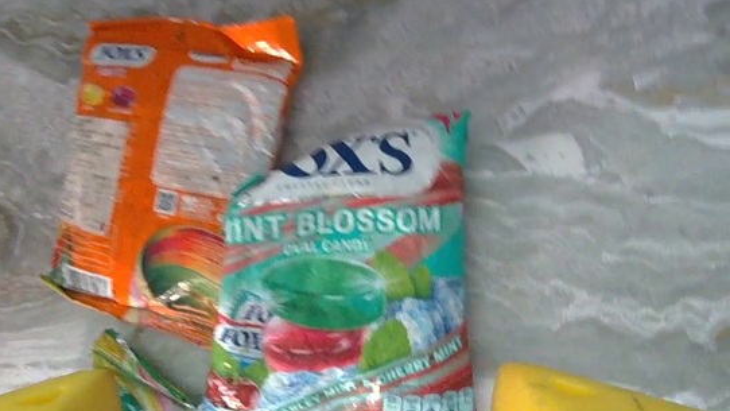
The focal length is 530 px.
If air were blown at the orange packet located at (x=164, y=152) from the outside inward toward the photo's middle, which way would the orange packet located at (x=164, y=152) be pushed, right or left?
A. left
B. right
B
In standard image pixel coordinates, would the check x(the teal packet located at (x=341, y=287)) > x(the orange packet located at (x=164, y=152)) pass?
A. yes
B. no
A
